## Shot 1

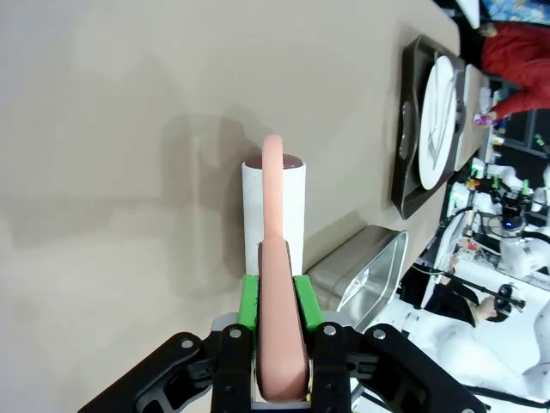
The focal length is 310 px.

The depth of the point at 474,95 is 1.43 m.
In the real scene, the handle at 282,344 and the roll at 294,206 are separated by 0.11 m, point to point.
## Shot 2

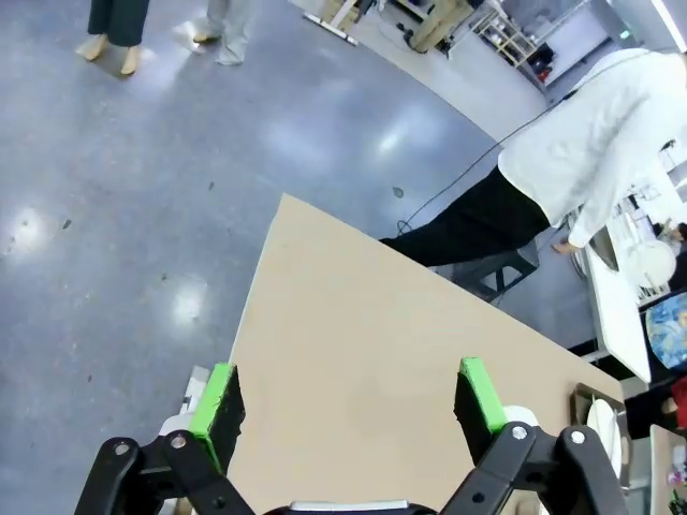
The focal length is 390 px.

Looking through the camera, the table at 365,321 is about 0.52 m away.
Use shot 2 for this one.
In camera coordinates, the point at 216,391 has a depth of 0.12 m.
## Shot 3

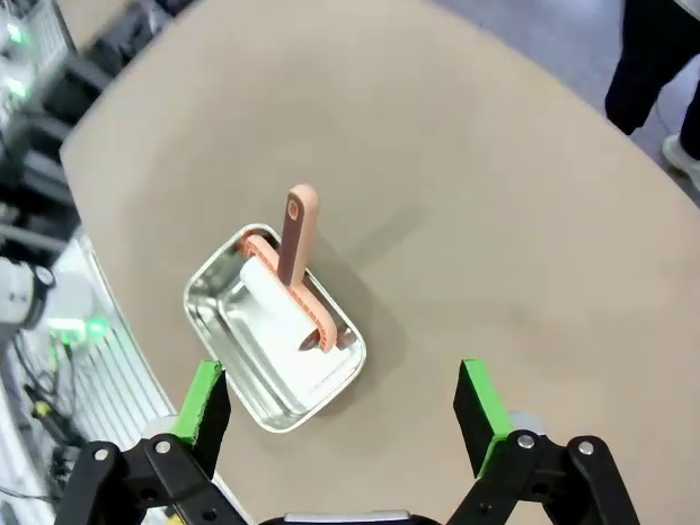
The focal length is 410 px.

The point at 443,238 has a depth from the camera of 0.40 m.
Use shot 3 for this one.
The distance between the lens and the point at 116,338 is 0.67 m.
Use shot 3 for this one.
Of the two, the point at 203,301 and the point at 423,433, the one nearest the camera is the point at 423,433.
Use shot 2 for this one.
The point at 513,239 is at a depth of 1.12 m.
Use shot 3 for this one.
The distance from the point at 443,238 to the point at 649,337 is 0.24 m.
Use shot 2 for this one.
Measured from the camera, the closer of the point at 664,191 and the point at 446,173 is the point at 446,173.
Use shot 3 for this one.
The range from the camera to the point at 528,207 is 0.38 m.
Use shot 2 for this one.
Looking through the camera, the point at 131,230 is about 1.21 m away.
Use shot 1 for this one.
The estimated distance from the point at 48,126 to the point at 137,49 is 0.06 m.
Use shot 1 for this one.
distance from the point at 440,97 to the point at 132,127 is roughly 0.57 m
